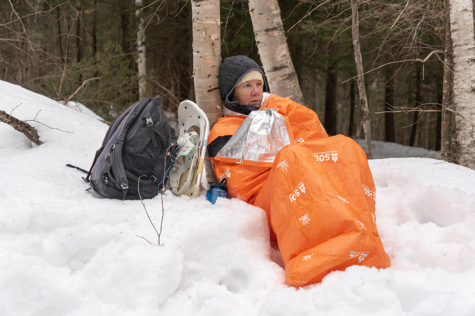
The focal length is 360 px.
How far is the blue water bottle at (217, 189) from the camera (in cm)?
253.3
